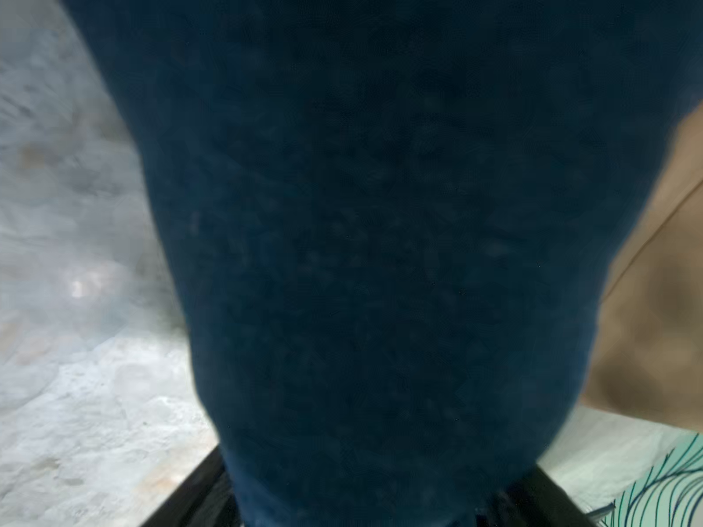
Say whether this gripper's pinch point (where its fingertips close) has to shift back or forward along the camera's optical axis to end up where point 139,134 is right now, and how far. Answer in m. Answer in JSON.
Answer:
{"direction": "back", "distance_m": 0.028}

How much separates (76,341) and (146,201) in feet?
0.155

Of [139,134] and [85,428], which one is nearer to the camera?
[139,134]

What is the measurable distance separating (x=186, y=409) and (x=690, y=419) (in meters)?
0.281

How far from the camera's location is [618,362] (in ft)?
0.599

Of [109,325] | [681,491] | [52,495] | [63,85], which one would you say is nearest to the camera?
[63,85]

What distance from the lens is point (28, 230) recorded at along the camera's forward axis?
0.073 m

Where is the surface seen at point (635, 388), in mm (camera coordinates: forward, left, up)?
(182, -184, -76)

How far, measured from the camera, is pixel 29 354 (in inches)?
3.41

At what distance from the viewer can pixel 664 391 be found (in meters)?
0.175

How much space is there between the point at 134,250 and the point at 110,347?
33mm

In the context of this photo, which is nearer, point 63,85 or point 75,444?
point 63,85

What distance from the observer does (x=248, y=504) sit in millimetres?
67

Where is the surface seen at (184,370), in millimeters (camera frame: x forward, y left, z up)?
(104, 57, -34)

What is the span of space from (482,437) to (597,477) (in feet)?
1.604

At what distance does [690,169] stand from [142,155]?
8.39 inches

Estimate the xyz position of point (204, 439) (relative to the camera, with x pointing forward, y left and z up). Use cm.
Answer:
(12.3, 6.0, -6.8)

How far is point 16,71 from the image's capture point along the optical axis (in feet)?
0.197

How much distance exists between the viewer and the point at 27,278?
77 millimetres

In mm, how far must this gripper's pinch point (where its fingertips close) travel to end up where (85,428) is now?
95

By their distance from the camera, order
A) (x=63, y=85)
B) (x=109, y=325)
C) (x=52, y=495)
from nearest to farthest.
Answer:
(x=63, y=85)
(x=109, y=325)
(x=52, y=495)

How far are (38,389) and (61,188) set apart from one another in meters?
0.063

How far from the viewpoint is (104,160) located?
7.0 cm

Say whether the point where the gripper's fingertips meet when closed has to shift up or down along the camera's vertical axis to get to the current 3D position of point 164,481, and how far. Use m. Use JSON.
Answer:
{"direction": "down", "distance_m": 0.036}

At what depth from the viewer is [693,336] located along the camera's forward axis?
6.45 inches

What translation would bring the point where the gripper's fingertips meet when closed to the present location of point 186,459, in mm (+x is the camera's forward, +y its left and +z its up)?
(31, 73, -26)

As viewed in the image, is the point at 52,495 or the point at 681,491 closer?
the point at 52,495
